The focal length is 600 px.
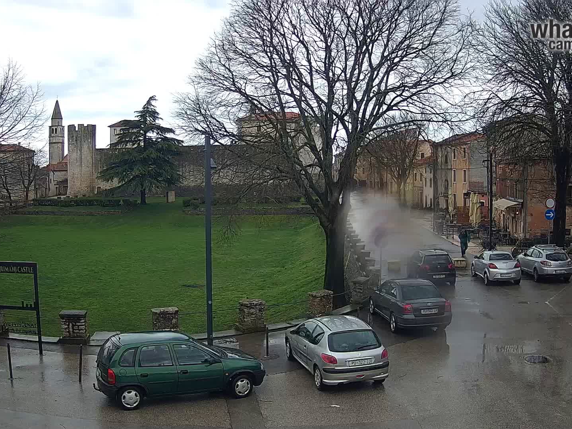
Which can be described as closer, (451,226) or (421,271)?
(421,271)

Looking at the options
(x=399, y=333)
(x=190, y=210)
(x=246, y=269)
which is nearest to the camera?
(x=399, y=333)

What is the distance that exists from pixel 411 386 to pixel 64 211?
189 ft

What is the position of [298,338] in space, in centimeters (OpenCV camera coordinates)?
(29, 279, 1363)

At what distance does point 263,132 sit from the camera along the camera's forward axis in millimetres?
21816

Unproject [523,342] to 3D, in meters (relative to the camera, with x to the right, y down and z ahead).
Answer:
(5.95, 3.21, 15.50)

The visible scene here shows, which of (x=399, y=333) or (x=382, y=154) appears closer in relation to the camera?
(x=399, y=333)

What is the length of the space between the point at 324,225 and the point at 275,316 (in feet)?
12.2

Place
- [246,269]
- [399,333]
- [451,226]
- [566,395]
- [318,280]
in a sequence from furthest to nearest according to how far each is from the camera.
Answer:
[451,226]
[246,269]
[318,280]
[399,333]
[566,395]

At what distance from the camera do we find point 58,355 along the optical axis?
15009 millimetres

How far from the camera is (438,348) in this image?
49.7ft

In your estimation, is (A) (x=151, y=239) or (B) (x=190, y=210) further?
(B) (x=190, y=210)

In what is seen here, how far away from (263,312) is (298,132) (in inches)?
262

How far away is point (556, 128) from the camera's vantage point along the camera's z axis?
26.4 meters

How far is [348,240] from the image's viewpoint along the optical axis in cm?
3429

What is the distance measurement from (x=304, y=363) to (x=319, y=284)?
1328 centimetres

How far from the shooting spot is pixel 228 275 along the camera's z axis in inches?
1243

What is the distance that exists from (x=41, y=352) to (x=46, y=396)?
3.55 metres

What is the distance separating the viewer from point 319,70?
21654mm

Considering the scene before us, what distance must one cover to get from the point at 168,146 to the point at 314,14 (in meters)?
48.0

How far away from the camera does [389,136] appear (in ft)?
71.3

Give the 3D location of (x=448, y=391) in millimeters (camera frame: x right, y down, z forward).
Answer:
(3192, 3481, 12050)

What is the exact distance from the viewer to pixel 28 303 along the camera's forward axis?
896 inches
